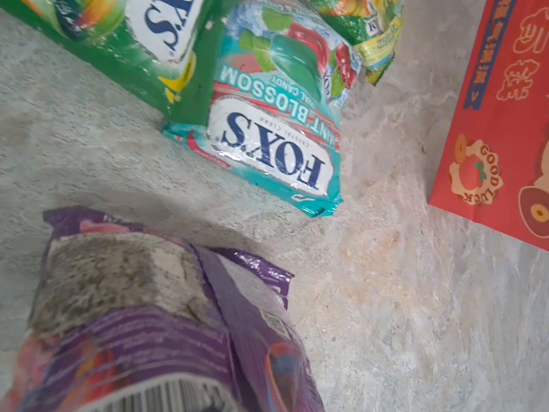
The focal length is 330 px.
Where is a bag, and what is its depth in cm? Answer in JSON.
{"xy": [288, 66], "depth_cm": 21.5}
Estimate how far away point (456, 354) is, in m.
0.359
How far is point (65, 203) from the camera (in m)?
0.168
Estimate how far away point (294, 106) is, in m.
0.214
